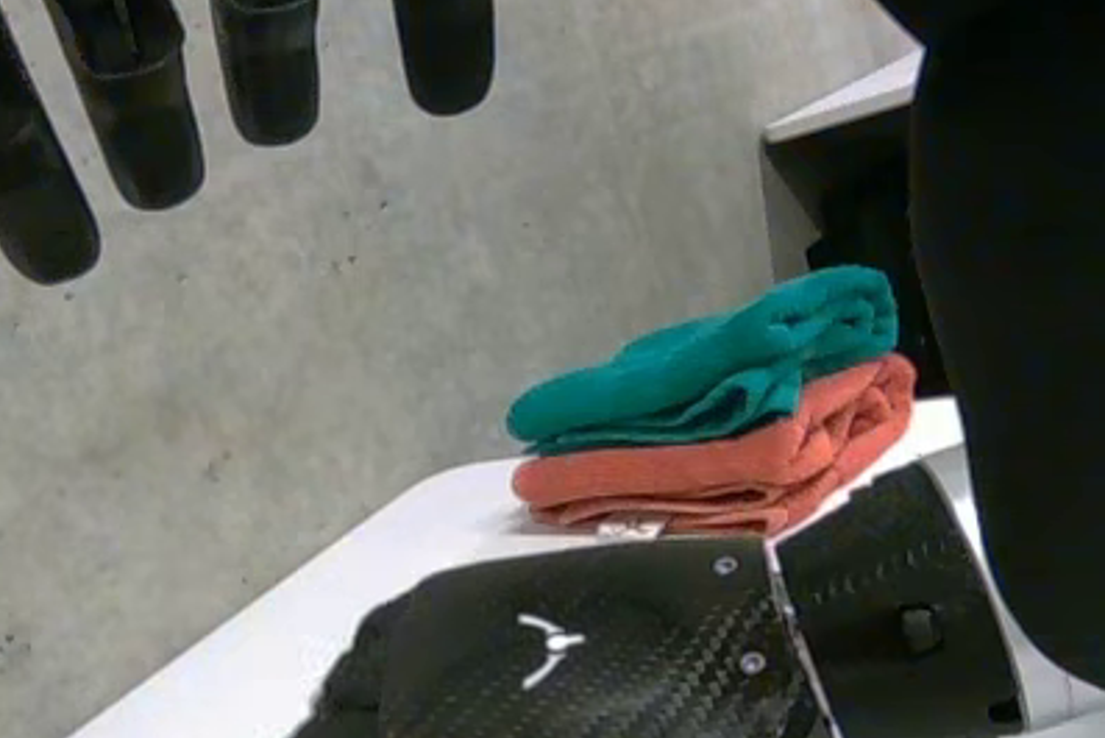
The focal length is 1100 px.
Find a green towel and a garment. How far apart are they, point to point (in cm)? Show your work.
Green towel: pixel (708, 377), depth ≈ 63.1 cm
Garment: pixel (764, 480), depth ≈ 61.6 cm
Gap across the image ≈ 6.6 cm
Depth gap = 63.1 − 61.6 = 1.5 cm
Distance = √(gap across the image² + depth gap²) = √(6.6² + 1.5²) = 6.8 cm
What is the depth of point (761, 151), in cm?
170.7
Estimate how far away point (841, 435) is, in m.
0.657
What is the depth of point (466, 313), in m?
1.100
